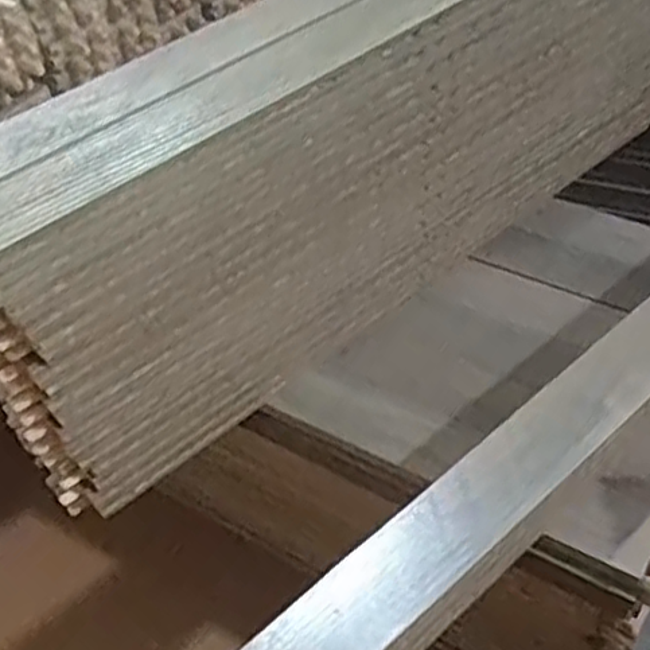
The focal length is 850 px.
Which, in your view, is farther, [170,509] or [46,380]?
[170,509]

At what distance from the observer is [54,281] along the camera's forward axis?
0.466 meters

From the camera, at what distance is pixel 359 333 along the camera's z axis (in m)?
0.691

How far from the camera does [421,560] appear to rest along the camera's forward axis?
519 mm

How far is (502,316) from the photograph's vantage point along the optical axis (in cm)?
70.8

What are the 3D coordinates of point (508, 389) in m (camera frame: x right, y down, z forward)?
(0.144, 0.051, 0.664)

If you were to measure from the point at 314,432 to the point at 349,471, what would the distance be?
43 millimetres

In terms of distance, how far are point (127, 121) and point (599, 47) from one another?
415mm

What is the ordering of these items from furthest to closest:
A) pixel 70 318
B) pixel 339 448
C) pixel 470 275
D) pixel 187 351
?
pixel 470 275
pixel 339 448
pixel 187 351
pixel 70 318

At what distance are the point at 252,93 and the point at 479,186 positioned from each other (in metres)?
0.263

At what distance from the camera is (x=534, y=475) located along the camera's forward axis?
53.2 cm

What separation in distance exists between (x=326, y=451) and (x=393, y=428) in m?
0.060

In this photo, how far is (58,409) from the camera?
1.755 feet

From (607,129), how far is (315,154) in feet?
1.117

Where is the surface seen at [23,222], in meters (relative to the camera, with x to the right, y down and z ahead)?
(-0.155, -0.053, 0.444)

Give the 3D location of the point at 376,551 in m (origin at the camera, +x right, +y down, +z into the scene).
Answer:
(0.032, 0.138, 0.522)

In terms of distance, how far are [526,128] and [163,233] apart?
347mm

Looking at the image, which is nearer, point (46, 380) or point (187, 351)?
point (46, 380)

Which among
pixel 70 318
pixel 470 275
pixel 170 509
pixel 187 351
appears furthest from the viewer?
pixel 170 509

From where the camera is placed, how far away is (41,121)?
50.9 centimetres

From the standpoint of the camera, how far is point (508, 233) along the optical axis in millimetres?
762

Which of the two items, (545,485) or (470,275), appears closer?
(545,485)

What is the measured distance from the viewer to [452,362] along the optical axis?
68.4 cm
